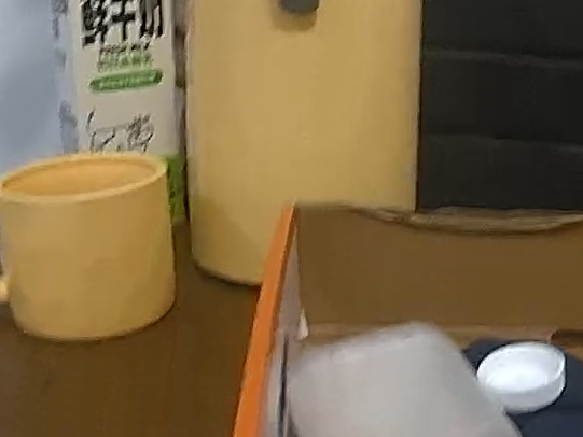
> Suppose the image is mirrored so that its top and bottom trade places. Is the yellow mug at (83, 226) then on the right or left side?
Left.
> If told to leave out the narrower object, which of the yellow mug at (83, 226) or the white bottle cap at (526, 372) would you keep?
The yellow mug.
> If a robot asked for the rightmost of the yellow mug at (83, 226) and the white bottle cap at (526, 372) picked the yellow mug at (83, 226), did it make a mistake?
Yes.
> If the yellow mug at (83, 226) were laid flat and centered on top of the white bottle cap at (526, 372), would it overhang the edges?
Yes.
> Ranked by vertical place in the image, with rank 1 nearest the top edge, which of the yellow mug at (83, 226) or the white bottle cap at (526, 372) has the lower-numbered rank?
The yellow mug.
